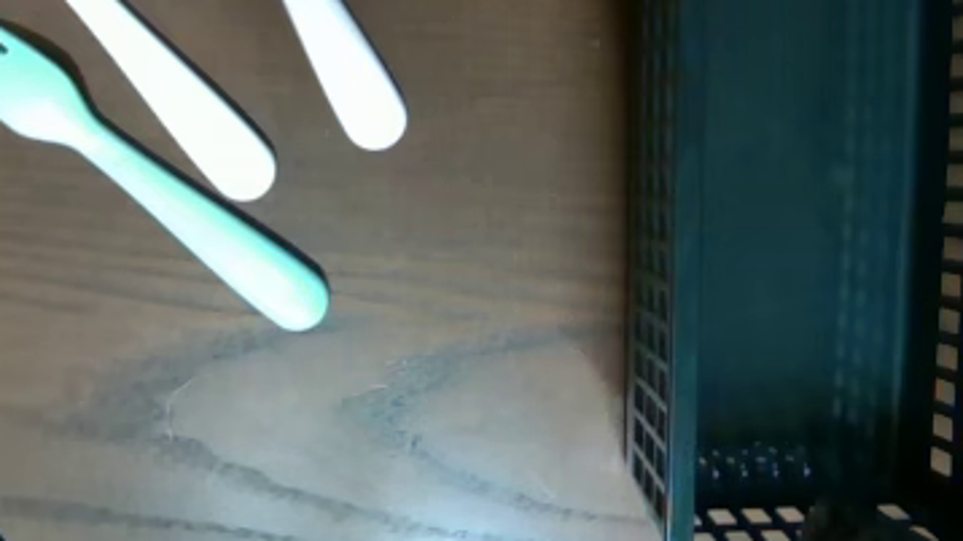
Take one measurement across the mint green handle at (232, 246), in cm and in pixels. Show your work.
Real size ≈ 10.2 cm
Endpoints: (90, 133), (321, 318)
Apparent size = sqrt((321 - 90)^2 + (318 - 133)^2) = 296 px
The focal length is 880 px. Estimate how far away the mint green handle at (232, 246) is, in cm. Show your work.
Depth = focal length * real size / apparent size = 880 * 10.2 / 296 = 30.3 cm
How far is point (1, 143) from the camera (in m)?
0.301
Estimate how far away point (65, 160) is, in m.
0.302
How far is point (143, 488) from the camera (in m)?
0.313
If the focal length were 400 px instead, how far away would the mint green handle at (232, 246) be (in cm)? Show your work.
Depth = focal length * real size / apparent size = 400 * 10.2 / 296 = 13.8 cm
